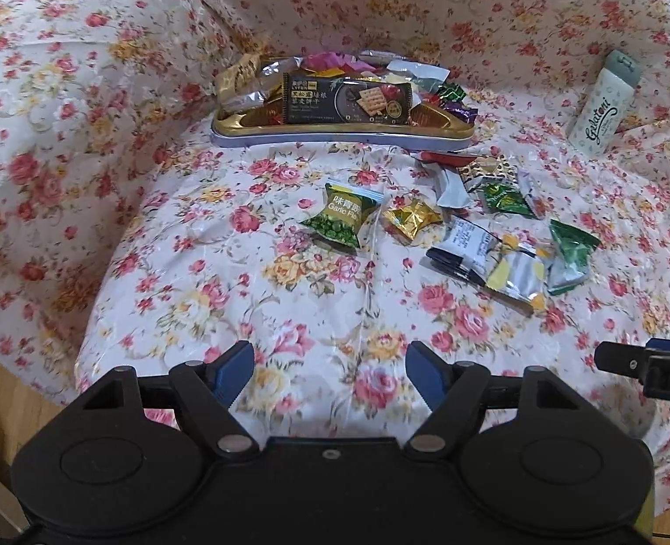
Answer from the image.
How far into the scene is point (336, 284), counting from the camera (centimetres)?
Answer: 24.7
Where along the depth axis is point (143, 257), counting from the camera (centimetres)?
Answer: 25.1
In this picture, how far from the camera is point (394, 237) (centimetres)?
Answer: 27.3
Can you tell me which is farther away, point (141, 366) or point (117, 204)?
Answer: point (117, 204)
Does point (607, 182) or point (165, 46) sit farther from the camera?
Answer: point (607, 182)
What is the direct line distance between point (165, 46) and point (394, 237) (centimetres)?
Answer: 33.3
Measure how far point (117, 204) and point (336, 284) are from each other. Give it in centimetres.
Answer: 25.5
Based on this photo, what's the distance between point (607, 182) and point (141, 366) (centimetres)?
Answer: 57.2
